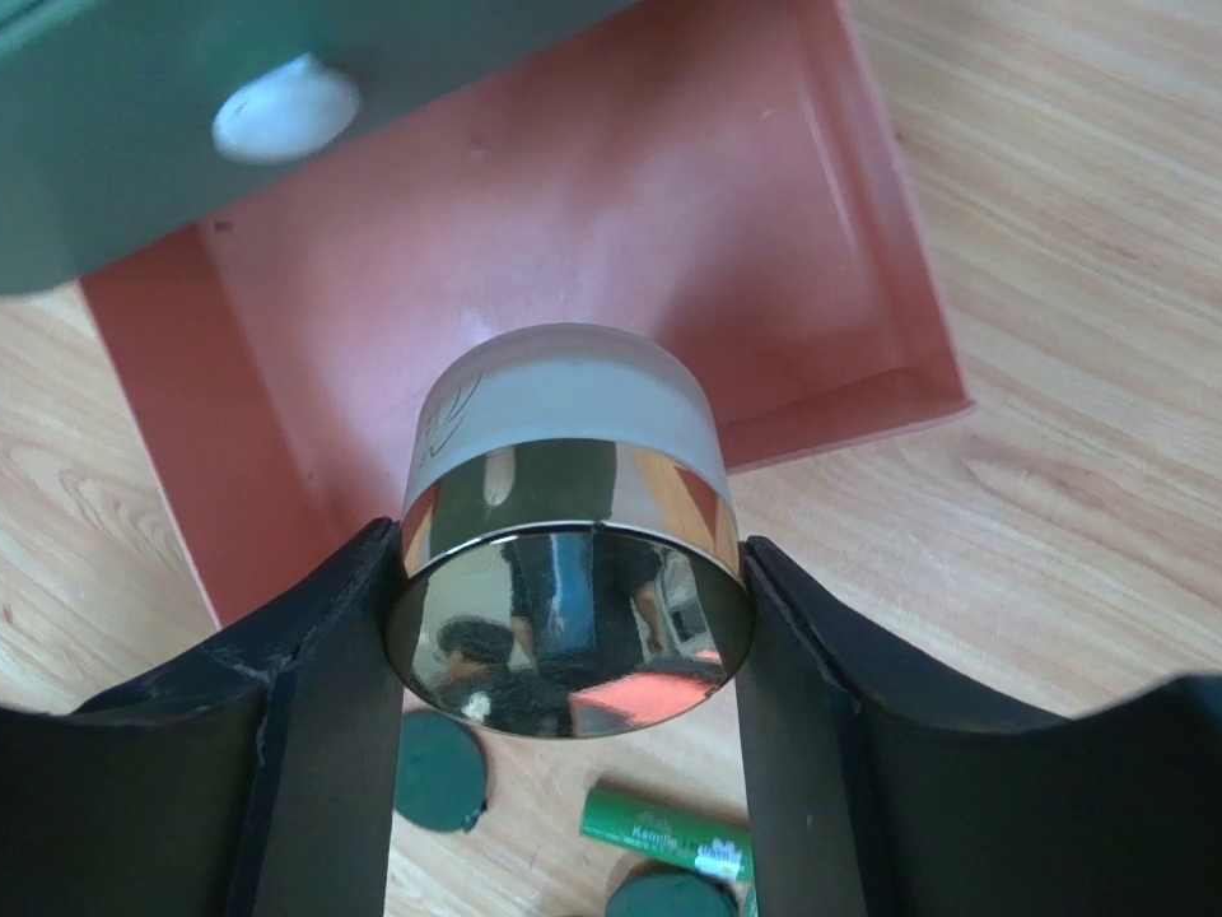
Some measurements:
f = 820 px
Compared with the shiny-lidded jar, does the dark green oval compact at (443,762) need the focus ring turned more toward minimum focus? no
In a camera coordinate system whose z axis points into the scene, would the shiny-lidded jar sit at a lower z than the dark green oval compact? yes
